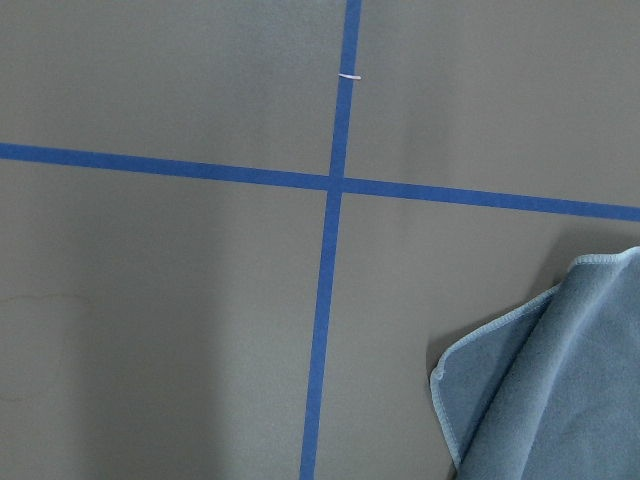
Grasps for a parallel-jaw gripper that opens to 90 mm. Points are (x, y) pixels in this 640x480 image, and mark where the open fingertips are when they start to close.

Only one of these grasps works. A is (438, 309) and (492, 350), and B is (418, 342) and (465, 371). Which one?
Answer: B

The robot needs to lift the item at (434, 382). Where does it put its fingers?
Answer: [[414, 344], [470, 383]]

